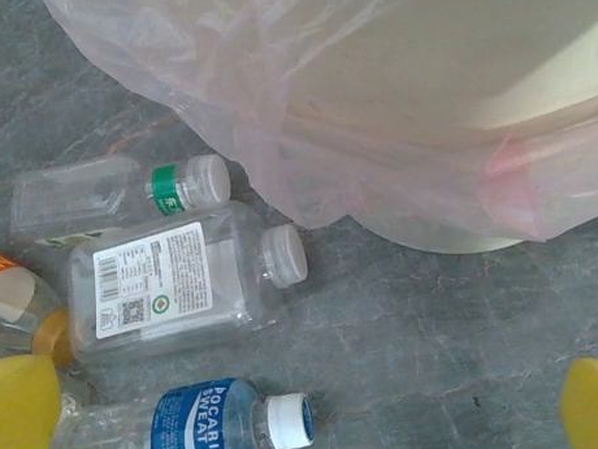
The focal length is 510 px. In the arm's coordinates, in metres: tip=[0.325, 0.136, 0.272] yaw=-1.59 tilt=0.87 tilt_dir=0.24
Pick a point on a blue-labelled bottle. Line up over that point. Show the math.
Blue-labelled bottle: at (202, 440)
Spot straight below the gripper: (427, 386)
Gap right in the image ≈ -0.120 m
Gap up in the image ≈ -0.028 m
Image right, in the arm's axes = (cos(yaw), sin(yaw)) = (cos(-1.59), sin(-1.59)) = (-0.019, -1.000)
Image up, in the arm's axes = (-sin(yaw), cos(yaw)) = (1.000, -0.019)
Move = gap right × image right + gap up × image up = -0.120 × (-0.019, -1.000) + (-0.028) × (1.000, -0.019) = (-0.026, 0.121) m
Goal = tip + move = (0.325, 0.136) + (-0.026, 0.121) = (0.299, 0.257) m
Length of the move = √((-0.026)² + 0.121²) = 0.124 m
Lined up to begin with (within 0.02 m)? 0.124 ≥ 0.02, so no
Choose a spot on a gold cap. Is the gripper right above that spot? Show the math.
Gold cap: at (51, 340)
Spot straight below the gripper: (427, 386)
Gap right in the image ≈ -0.254 m
Gap up in the image ≈ 0.030 m
Image right, in the arm's axes = (cos(yaw), sin(yaw)) = (cos(-1.59), sin(-1.59)) = (-0.019, -1.000)
Image up, in the arm's axes = (-sin(yaw), cos(yaw)) = (1.000, -0.019)
Move = gap right × image right + gap up × image up = -0.254 × (-0.019, -1.000) + 0.030 × (1.000, -0.019) = (0.035, 0.253) m
Goal = tip + move = (0.325, 0.136) + (0.035, 0.253) = (0.360, 0.389) m
Length of the move = √(0.035² + 0.253²) = 0.255 m
Lined up (within 0.02 m)? 0.255 ≥ 0.02, so no
